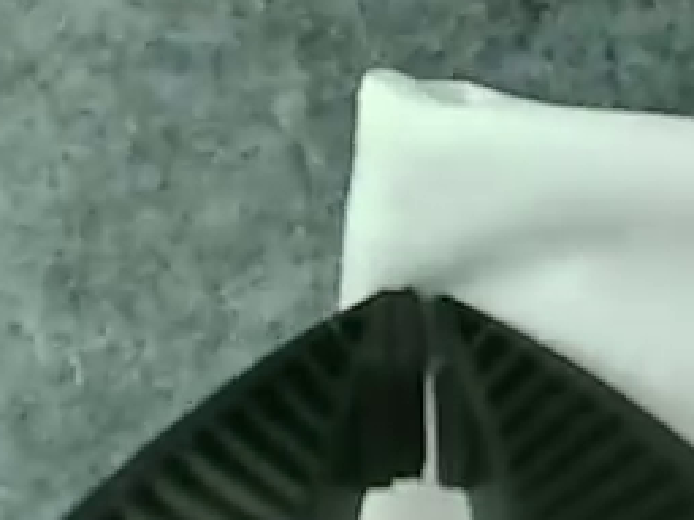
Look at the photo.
Distance (the surface at (592, 158), the surface at (109, 207)): 2 inches
distance between the surface at (256, 350) and the surface at (402, 163): 1 inch
distance from camera to the surface at (342, 180): 5 inches
the surface at (17, 304) depth (from camera): 5 inches
